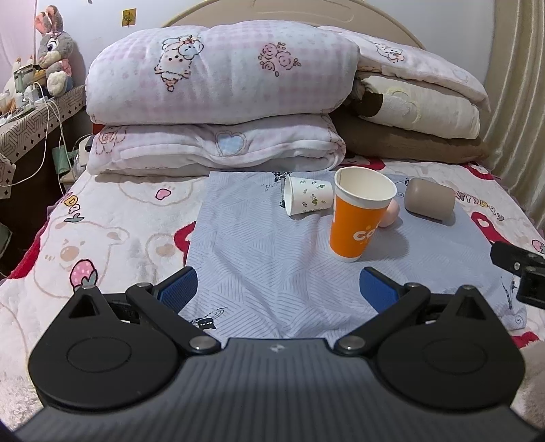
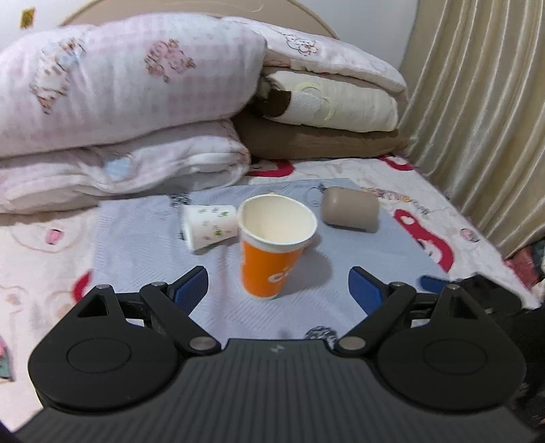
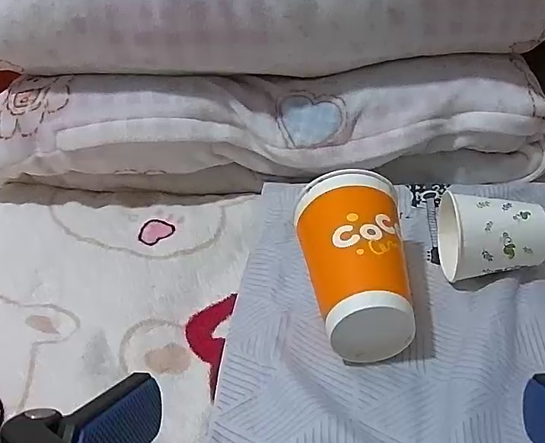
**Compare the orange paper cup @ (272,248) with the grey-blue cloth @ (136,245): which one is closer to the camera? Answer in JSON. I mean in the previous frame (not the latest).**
{"result": "orange paper cup"}

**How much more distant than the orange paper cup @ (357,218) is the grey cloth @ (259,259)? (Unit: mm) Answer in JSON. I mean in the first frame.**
{"result_mm": 66}

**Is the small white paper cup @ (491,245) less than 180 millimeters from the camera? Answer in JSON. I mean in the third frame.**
{"result": false}

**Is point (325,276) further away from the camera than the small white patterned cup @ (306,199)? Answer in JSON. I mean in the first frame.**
{"result": false}

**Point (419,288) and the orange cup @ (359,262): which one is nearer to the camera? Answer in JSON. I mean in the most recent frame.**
{"result": "orange cup @ (359,262)"}

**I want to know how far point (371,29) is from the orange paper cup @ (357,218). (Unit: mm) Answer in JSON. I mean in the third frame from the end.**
{"result_mm": 949}

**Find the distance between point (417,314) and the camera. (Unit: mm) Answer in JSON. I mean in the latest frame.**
{"result_mm": 418}

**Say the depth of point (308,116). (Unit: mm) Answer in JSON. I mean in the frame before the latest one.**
{"result_mm": 629}

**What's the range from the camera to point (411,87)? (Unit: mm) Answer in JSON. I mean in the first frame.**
{"result_mm": 597}

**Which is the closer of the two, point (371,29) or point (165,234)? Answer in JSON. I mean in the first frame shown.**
{"result": "point (165,234)"}

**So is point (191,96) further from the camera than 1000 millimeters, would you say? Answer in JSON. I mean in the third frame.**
{"result": false}

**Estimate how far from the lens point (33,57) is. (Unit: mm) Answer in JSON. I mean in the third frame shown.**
{"result_mm": 517}

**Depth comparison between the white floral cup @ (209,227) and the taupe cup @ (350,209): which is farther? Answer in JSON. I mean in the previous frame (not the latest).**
{"result": "taupe cup"}

